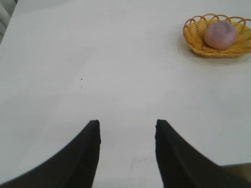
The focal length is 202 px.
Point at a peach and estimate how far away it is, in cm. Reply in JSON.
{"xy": [219, 34], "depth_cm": 42.3}
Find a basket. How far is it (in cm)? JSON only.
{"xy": [196, 39], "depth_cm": 46.3}
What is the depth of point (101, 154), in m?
0.324
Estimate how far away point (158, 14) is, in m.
0.533
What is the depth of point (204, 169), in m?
0.072
